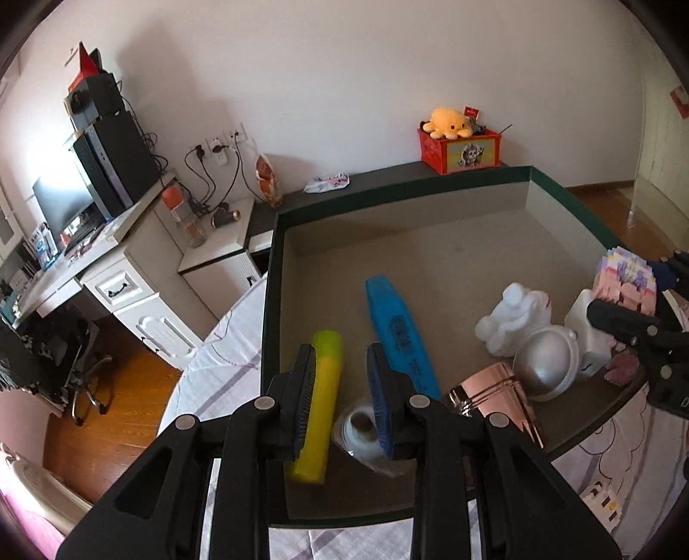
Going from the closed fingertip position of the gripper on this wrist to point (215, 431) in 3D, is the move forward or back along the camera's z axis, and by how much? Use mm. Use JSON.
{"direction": "back", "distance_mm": 65}

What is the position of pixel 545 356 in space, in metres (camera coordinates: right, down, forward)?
(0.108, 0.038, 0.104)

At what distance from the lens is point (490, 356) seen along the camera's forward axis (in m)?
0.149

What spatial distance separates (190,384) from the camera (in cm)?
18.8

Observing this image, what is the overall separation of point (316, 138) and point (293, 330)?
3.372 feet

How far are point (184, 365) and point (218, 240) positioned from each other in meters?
0.604

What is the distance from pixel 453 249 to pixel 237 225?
2.941ft

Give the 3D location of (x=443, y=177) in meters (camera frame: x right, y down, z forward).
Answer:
(0.098, -0.099, 0.219)

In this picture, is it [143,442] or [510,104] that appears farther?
[510,104]

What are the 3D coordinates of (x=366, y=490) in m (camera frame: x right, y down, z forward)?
(0.016, 0.114, 0.113)

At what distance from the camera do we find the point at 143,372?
109.9 centimetres

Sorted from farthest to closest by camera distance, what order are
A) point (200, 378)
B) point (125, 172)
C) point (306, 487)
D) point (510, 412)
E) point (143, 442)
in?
point (143, 442)
point (125, 172)
point (200, 378)
point (306, 487)
point (510, 412)

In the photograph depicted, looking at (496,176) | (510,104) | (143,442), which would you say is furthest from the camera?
(510,104)

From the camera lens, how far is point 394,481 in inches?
4.47

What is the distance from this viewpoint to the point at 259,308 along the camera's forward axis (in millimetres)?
232

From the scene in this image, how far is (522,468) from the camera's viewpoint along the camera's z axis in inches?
1.79

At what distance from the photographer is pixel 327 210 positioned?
231mm

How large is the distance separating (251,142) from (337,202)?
3.118 ft

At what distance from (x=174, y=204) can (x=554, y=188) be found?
3.324ft

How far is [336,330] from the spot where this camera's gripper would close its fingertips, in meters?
0.062

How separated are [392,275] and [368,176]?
0.964 m

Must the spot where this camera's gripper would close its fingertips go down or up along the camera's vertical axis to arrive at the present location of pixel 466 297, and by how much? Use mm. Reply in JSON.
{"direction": "up", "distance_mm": 25}

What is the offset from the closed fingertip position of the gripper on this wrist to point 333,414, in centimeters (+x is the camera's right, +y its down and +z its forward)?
(-0.3, 3.7, 0.4)

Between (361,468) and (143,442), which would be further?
(143,442)

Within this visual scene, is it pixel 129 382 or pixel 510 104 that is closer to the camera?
pixel 510 104

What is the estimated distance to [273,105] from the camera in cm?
85.4

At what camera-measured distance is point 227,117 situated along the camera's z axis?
33.40 inches
